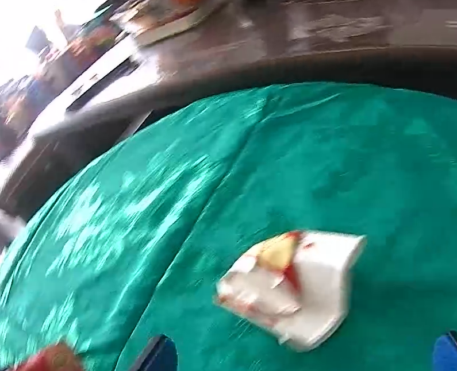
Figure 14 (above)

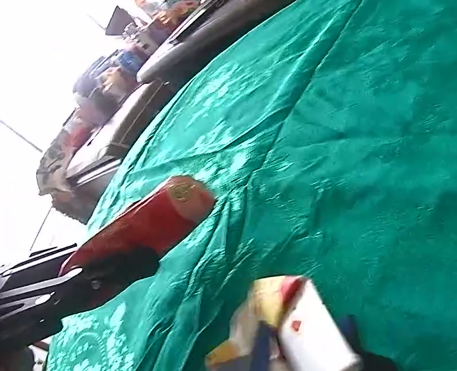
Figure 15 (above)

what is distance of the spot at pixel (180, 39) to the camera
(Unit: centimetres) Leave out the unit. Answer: 67.8
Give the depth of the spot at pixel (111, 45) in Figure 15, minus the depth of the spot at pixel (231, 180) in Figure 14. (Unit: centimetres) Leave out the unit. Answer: 128.9
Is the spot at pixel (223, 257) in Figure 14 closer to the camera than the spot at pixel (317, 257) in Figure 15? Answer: nope
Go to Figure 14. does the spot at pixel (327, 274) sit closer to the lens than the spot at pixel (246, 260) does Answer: yep
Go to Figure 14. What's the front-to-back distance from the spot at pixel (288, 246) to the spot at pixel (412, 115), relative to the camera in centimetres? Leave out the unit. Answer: 7.1
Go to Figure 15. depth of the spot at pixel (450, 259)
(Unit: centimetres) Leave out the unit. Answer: 11.2
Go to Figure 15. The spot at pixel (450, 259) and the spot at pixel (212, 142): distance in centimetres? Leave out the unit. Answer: 23.4
